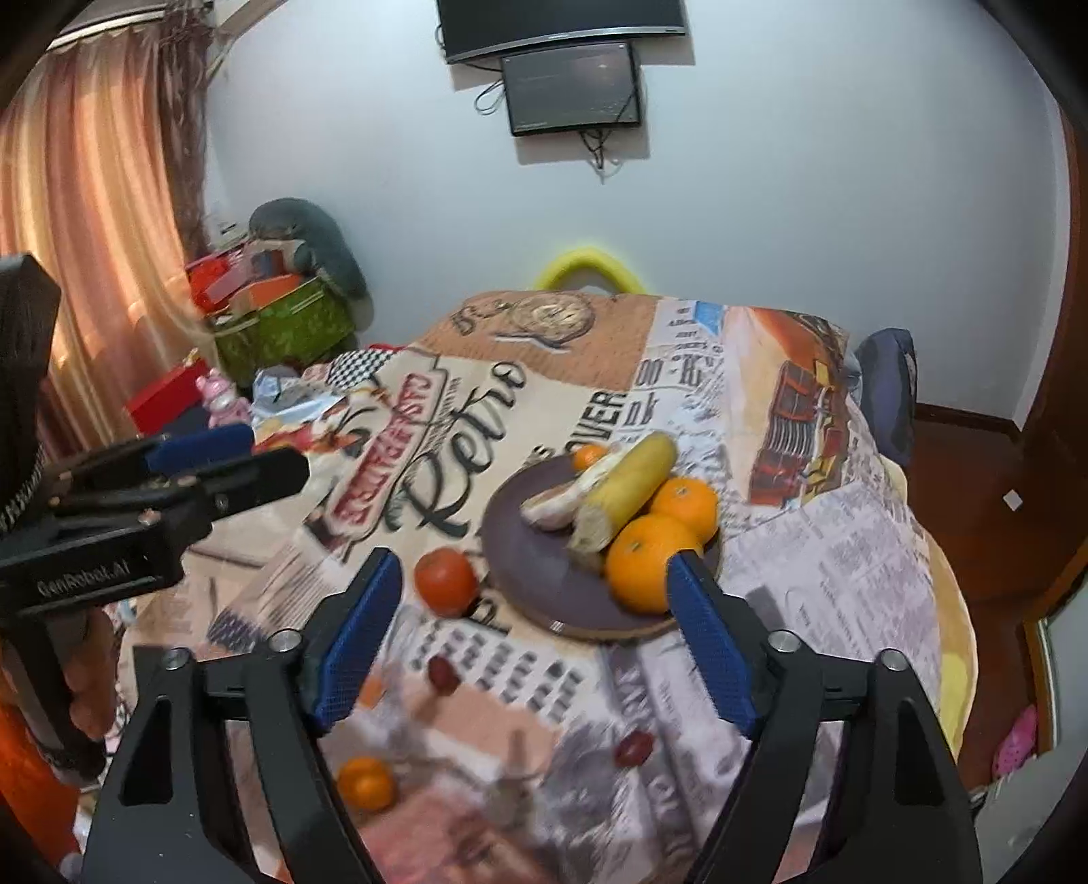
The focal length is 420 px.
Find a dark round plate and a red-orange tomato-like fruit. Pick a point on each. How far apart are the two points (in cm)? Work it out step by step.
Dark round plate: at (544, 585), depth ≈ 30.0 cm
Red-orange tomato-like fruit: at (445, 581), depth ≈ 28.0 cm
Gap across the image ≈ 7.0 cm
Depth gap = 30.0 − 28.0 = 2.0 cm
Total distance = √(gap across the image² + depth gap²) = √(7.0² + 2.0²) = 7.3 cm
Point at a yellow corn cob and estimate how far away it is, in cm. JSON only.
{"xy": [629, 489], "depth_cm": 28.6}
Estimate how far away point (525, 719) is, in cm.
22.3
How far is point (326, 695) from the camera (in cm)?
6.5
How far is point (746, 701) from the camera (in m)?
0.062
